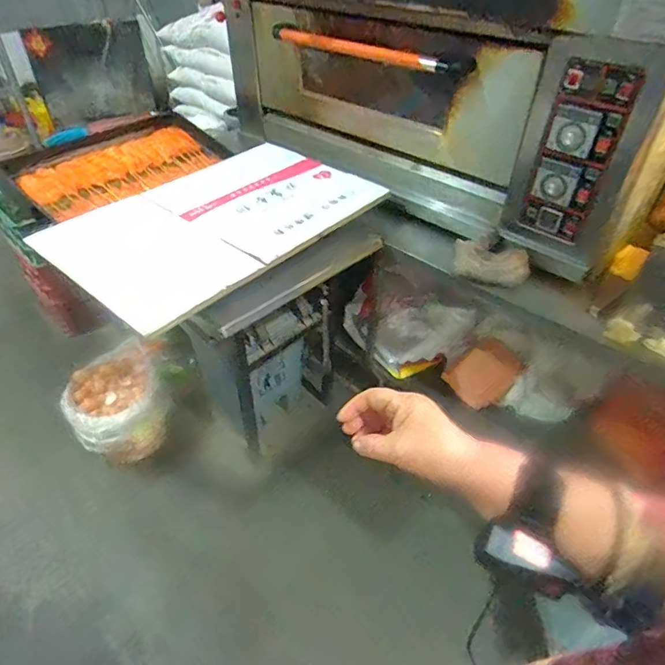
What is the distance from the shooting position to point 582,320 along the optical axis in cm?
107.9

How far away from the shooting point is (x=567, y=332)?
1121mm

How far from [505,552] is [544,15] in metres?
1.04

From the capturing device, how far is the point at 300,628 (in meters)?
1.21

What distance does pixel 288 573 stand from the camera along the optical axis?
1279mm

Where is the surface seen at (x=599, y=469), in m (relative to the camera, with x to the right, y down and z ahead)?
(0.857, 0.438, 1.470)

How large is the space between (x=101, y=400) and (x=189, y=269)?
0.69 metres

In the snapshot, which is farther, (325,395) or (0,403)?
(0,403)

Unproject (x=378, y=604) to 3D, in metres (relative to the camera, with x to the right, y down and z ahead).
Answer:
(0.123, 0.721, 1.213)

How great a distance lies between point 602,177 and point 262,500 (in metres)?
1.23

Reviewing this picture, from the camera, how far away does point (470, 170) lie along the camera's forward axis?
1.22m

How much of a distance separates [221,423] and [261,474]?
0.33 m

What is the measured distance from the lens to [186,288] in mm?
984

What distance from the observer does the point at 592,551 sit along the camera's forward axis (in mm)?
346

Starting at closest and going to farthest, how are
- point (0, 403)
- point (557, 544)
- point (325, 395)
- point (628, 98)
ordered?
1. point (557, 544)
2. point (628, 98)
3. point (325, 395)
4. point (0, 403)

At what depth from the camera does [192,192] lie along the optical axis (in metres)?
1.31

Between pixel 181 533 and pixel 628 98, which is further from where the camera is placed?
pixel 181 533

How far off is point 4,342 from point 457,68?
221.9cm

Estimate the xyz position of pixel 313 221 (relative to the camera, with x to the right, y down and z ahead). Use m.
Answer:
(-0.051, -0.292, 1.209)

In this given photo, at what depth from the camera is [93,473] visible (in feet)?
5.06

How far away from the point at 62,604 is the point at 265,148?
1.43 m

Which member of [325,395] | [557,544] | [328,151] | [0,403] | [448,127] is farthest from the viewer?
[0,403]
